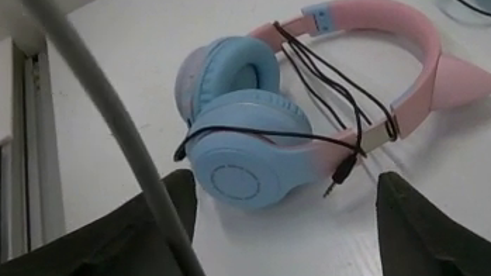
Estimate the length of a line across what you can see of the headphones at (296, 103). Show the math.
Actual span: about 18.8 cm
Opposite edges: (181, 146), (441, 50)
Apparent span = sqrt((441 - 181)^2 + (146 - 50)^2) = 277 px
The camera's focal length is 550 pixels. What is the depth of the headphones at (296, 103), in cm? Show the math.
Depth = focal length * actual span / apparent span = 550 * 18.8 / 277 = 37.3 cm
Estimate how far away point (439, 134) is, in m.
0.387
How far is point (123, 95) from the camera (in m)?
0.533
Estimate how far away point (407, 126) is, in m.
0.359
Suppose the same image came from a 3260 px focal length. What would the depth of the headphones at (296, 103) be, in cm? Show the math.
Depth = focal length * actual span / apparent span = 3260 * 18.8 / 277 = 221.3 cm
